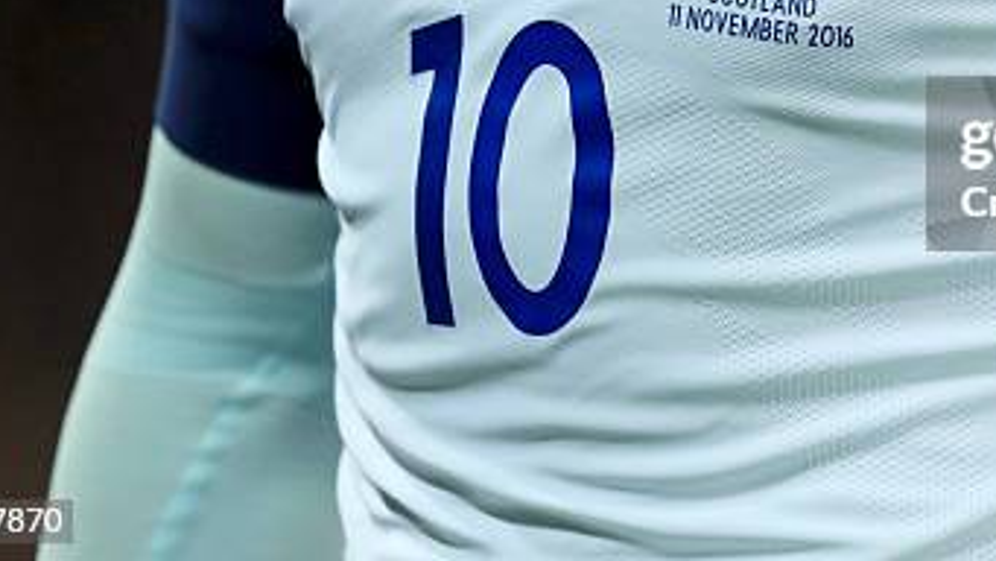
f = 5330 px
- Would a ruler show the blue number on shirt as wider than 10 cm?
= no
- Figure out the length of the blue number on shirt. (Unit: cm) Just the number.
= 10
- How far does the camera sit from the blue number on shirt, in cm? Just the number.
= 185
